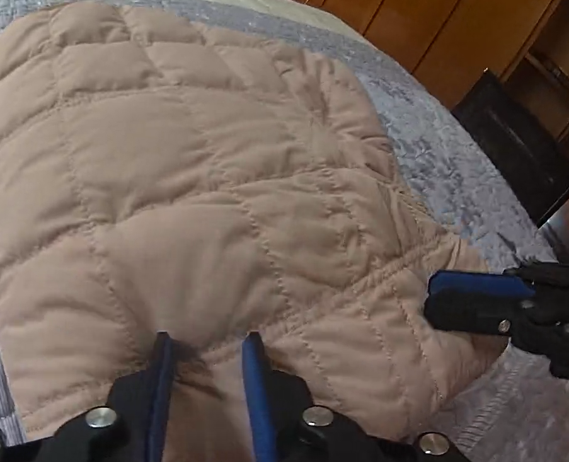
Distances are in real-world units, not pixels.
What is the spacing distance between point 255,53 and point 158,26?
0.212 ft

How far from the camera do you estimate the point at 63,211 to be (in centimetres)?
12.5

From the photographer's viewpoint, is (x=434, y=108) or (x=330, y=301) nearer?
(x=330, y=301)

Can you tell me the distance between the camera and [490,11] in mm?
1321

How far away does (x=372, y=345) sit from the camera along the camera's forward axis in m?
0.145

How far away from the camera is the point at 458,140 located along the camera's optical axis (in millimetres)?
641

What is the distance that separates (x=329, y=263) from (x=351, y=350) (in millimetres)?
35

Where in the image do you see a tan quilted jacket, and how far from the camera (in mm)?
(180,193), 141 mm

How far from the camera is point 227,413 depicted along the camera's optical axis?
0.113m

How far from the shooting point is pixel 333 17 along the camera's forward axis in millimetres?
892

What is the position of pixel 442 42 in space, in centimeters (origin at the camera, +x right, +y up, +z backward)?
(77.2, 85.8, -154.2)

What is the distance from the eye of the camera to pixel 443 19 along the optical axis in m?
1.495

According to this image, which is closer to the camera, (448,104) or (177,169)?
(177,169)

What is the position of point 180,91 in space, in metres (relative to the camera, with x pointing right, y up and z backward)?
(-0.048, 0.069, -0.174)

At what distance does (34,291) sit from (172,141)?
0.082 metres

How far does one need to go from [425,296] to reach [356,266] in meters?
0.043

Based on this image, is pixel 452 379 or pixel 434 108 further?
pixel 434 108

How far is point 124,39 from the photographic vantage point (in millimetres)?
188
